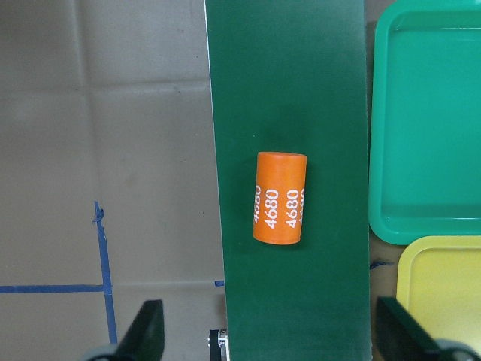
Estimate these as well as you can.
**Question:** Would the orange cylinder at x=281, y=171 go between two walls 8 cm apart? Yes or no?
**Answer:** Yes.

**Question:** What is the true length of the orange cylinder at x=281, y=171, not its size in pixels in centimeters? Roughly is fine.
**Answer:** Approximately 9 cm.

